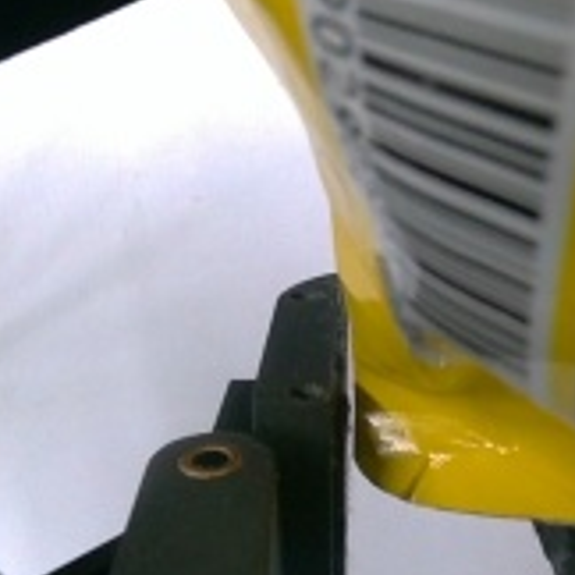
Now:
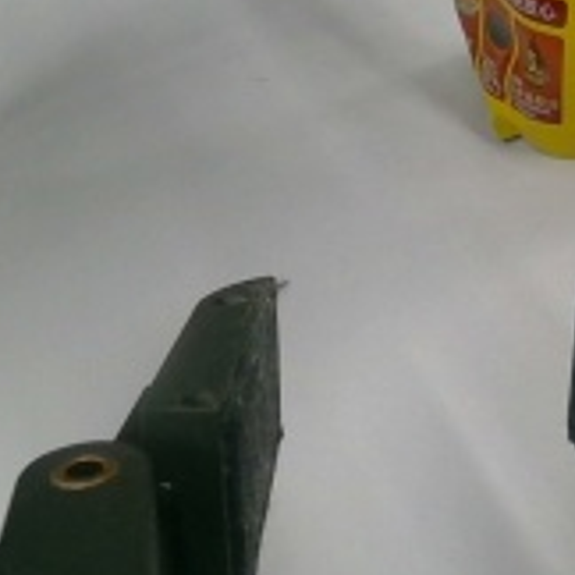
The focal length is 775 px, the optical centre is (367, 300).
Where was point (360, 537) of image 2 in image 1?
out of view
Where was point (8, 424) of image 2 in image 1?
hidden
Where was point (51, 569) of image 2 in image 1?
on the gripper
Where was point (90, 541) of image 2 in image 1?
on the gripper
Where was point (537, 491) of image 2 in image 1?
out of view
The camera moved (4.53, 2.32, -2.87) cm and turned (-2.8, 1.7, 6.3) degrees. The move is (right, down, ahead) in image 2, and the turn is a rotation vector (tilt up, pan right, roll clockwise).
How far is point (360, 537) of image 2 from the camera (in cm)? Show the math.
In image 1: out of view, so can't triangulate
Depth by eye ~ 16.8 cm
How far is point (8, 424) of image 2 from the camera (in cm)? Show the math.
In image 1: hidden, so can't triangulate
Depth by eye ~ 21.5 cm
